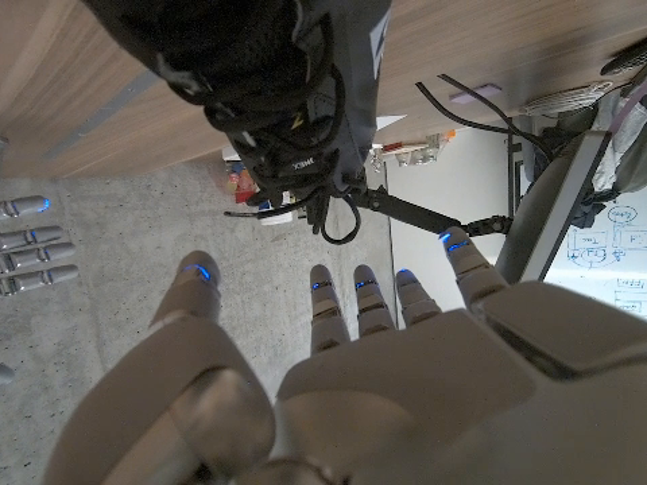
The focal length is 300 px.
The camera depth at point (135, 286) is 0.80m.
The distance from the camera to point (605, 228) is 1.44m.
Point (212, 160) is at a depth of 1.02m.
In the depth comparison of point (299, 338) and point (527, 49), the closer one is point (527, 49).
In camera coordinates, point (305, 315) has a depth of 1.41m.
In camera coordinates, point (430, 256) has a depth of 2.17m.
The vector from point (305, 315) to point (212, 160) has a length of 0.76m.
